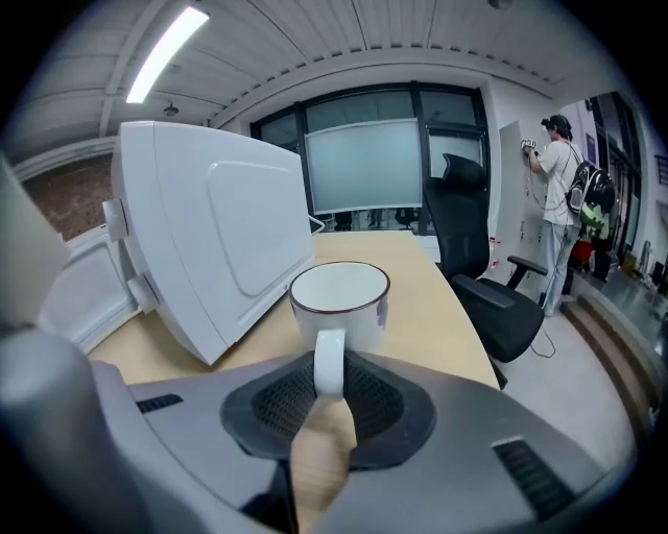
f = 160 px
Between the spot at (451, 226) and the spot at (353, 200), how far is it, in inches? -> approx. 76in
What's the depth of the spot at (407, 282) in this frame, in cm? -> approx. 33cm
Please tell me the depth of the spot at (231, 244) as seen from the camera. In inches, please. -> approx. 7in
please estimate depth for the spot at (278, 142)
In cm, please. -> approx. 223cm
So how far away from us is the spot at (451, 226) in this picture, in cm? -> approx. 68cm
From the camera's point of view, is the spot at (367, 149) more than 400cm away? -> no
